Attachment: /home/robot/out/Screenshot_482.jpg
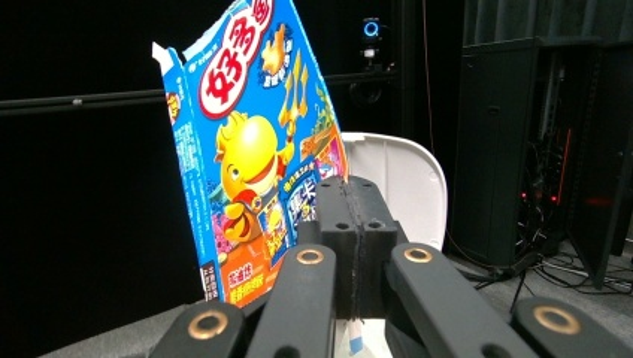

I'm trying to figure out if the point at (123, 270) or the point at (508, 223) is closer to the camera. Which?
The point at (123, 270).
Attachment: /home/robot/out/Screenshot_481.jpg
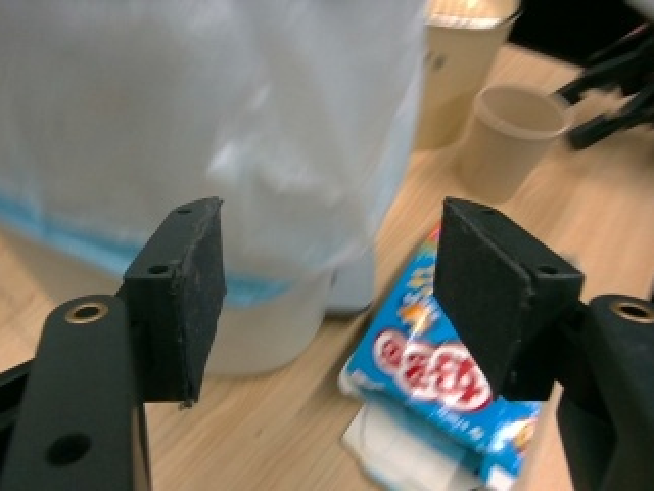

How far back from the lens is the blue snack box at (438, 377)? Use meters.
~0.27 metres.
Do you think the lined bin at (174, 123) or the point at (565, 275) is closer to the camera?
The point at (565, 275).
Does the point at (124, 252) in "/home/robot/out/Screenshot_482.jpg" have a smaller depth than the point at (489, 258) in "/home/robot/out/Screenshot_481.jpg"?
No.
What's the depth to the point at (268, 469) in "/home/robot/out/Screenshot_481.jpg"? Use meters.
~0.25 metres.
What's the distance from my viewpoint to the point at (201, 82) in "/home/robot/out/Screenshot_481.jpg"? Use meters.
~0.11 metres.
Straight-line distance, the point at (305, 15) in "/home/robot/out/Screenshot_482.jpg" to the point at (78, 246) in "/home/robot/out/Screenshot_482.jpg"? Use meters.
~1.16 metres.
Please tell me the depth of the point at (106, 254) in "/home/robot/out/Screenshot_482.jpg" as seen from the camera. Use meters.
~1.07 metres.
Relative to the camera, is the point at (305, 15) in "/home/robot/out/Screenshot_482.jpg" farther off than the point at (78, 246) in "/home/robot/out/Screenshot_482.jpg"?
Yes.
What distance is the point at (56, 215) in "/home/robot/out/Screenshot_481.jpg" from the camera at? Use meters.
~0.15 metres.
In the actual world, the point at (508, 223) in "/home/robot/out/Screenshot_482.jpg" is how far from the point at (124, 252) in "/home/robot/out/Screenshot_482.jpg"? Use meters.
~1.66 metres.
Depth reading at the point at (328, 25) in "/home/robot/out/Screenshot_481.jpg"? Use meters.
~0.11 metres.
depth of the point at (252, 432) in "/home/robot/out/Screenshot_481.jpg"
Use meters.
~0.27 metres.
